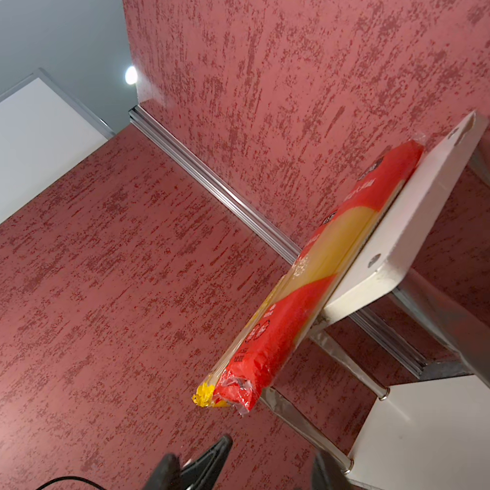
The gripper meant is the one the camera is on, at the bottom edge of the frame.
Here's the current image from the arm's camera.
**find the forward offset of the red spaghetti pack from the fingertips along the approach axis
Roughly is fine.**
18 cm

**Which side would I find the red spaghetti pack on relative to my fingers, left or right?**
right

